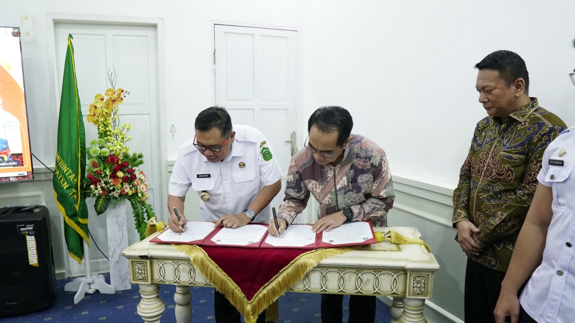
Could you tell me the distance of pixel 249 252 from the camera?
63.0 inches

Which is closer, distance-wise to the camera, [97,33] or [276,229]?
[276,229]

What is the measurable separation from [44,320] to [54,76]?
1.90 m

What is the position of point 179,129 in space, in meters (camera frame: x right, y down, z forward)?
(-1.00, -0.30, 3.63)

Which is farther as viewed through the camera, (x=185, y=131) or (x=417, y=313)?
(x=185, y=131)

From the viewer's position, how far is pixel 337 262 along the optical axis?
5.02 ft

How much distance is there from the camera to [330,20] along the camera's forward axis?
3533 millimetres

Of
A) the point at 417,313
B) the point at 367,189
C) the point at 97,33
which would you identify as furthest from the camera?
the point at 97,33

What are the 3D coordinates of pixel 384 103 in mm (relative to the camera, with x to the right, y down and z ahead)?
(723, -433, 2910)

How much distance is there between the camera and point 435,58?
240 centimetres

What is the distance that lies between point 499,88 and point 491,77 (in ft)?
0.17

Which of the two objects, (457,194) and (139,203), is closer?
(457,194)

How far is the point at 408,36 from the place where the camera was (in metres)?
2.62

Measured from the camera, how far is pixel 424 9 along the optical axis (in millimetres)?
2473

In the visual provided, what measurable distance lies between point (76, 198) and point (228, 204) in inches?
59.6

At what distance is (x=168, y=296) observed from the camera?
3.08 meters

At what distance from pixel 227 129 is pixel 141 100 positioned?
194 centimetres

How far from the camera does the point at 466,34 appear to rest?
7.16ft

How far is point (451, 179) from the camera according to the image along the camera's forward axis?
232 centimetres

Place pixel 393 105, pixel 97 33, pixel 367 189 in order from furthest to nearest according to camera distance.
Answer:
pixel 97 33 → pixel 393 105 → pixel 367 189

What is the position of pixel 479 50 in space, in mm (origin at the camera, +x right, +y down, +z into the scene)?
(1035, -601, 2107)

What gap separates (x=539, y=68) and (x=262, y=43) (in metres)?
2.56

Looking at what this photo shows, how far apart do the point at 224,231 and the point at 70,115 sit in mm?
1906
